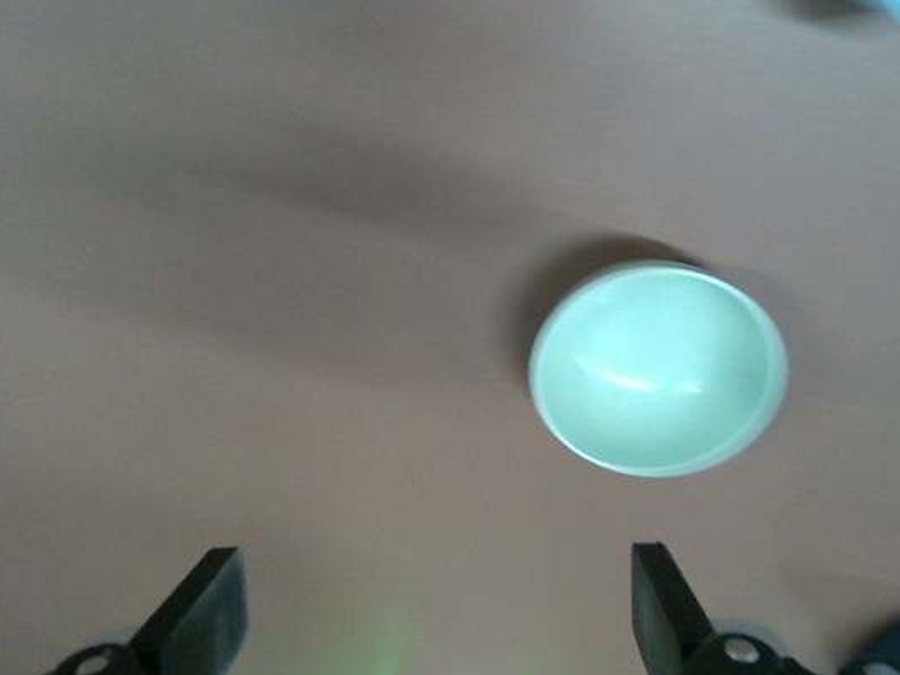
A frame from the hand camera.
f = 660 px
depth of the green bowl at pixel (658, 370)
Measure in cm. Answer: Approx. 40.9 centimetres.
